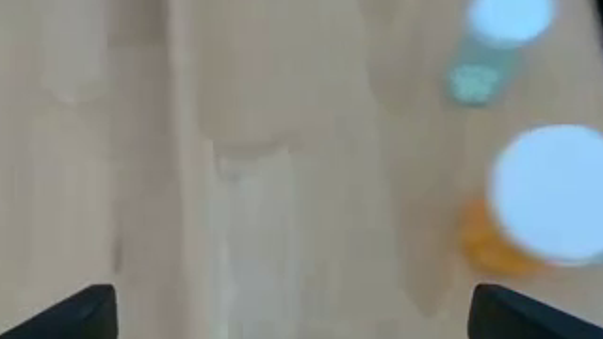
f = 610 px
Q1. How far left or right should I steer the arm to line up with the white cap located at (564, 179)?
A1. 9.6 centimeters to the right

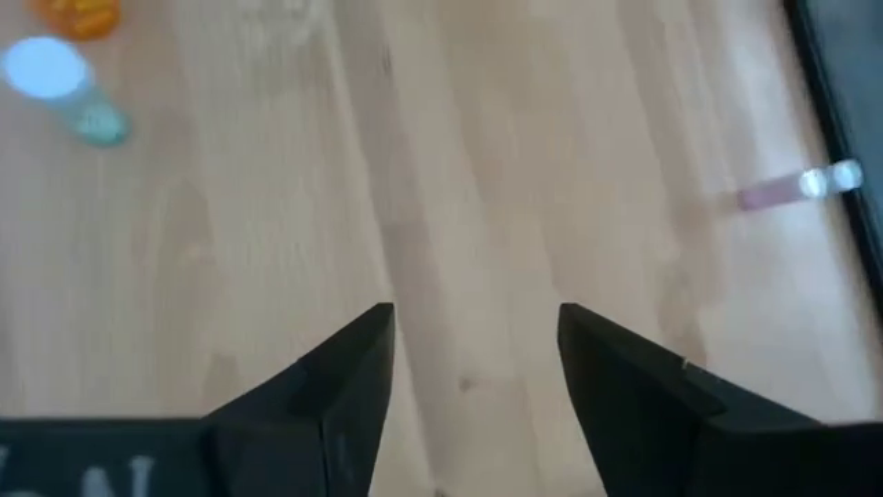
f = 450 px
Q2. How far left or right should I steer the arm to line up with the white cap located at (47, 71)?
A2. 17.2 centimeters to the left

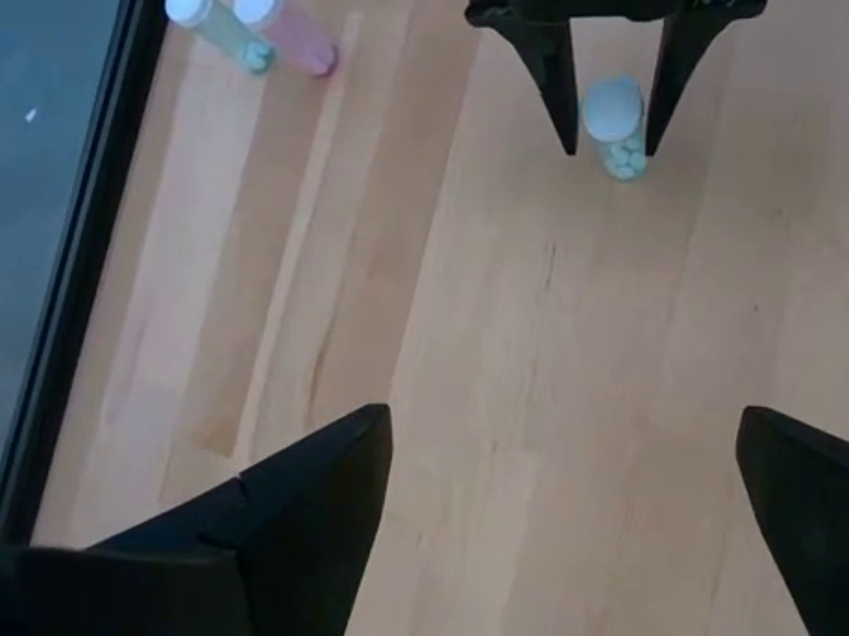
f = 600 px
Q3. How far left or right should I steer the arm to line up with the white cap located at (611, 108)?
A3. 3.3 centimeters to the right

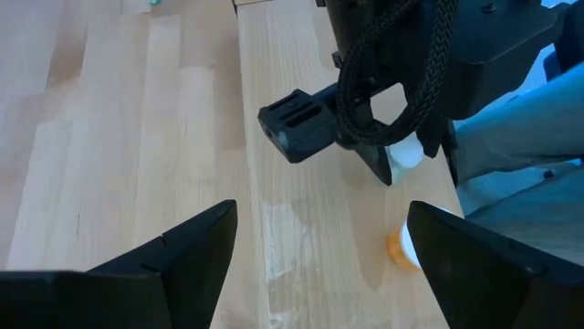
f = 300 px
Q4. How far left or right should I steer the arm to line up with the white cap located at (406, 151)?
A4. 7.7 centimeters to the right

